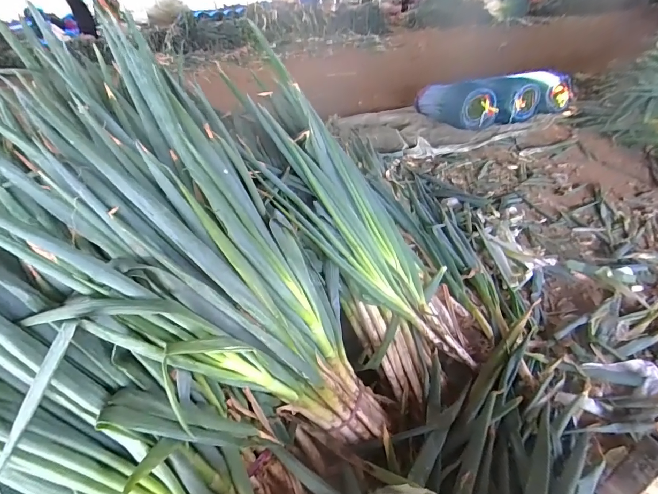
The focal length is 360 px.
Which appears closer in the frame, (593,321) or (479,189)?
(593,321)

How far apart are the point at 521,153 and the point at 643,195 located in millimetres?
641

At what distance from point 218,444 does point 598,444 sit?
848mm

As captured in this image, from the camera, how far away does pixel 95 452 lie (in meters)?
0.521

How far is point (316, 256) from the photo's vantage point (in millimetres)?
918

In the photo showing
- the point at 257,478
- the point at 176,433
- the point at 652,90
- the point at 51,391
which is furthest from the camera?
the point at 652,90

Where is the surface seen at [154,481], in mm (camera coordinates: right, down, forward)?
(-259, 349, 541)

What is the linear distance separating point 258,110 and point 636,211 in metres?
1.654

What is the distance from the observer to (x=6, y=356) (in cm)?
49.1

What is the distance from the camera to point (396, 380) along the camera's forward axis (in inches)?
36.79

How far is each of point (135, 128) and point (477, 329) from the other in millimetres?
1014

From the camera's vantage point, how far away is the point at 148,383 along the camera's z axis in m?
0.576

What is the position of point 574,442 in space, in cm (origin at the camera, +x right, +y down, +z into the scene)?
(58.4, 46.4, 86.6)

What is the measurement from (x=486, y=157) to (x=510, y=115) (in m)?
0.516

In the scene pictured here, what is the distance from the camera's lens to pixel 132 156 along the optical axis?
55.3 centimetres

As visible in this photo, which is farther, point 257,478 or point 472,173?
point 472,173

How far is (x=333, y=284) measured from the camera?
0.906 meters

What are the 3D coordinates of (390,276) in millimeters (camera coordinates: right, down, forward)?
(164, 79, 974)

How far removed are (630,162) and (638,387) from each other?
53.83 inches

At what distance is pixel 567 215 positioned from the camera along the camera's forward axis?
1587 mm

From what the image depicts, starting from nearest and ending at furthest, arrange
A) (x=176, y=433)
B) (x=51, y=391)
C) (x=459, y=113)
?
1. (x=51, y=391)
2. (x=176, y=433)
3. (x=459, y=113)

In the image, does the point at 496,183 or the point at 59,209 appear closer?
the point at 59,209

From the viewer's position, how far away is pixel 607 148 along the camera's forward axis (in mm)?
2043
